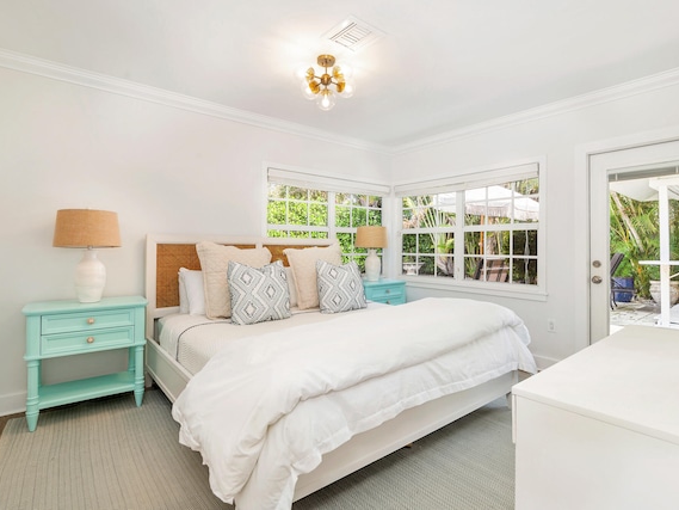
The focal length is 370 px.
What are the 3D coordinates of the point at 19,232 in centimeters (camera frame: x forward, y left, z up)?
(255, 219, 16)

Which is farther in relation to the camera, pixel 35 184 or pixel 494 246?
pixel 494 246

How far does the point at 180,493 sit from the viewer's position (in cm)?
171

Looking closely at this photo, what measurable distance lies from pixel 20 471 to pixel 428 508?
201cm

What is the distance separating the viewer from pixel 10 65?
2.49 meters

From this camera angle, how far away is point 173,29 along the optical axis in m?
2.18

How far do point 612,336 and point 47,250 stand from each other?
11.2 feet

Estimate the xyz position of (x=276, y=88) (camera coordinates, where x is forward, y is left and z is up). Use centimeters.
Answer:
(299, 51, 133)

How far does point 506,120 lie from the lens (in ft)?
11.9

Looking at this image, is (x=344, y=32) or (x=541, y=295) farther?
(x=541, y=295)

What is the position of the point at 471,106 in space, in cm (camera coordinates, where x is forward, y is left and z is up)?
(338, -119, 134)

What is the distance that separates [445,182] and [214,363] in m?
3.29

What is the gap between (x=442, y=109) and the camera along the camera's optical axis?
344 centimetres

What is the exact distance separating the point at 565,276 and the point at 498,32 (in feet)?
6.99

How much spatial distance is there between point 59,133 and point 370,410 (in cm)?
285

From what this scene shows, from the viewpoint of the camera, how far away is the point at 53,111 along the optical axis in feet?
8.71

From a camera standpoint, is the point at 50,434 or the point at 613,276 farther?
the point at 613,276

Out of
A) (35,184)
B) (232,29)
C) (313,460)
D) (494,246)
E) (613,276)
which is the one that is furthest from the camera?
(494,246)

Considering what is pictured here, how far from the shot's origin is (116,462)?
1959 mm

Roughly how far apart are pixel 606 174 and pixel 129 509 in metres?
3.87

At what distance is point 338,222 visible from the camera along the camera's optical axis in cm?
443

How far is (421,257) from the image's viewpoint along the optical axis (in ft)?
15.1

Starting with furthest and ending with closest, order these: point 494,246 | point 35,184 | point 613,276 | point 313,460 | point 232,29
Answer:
point 494,246
point 613,276
point 35,184
point 232,29
point 313,460
